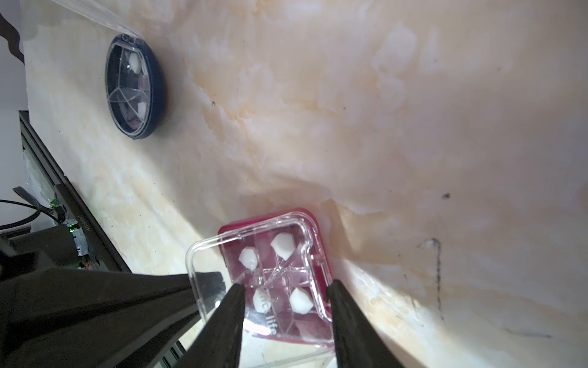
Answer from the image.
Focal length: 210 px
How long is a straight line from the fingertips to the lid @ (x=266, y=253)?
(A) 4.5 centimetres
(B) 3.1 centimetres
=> B
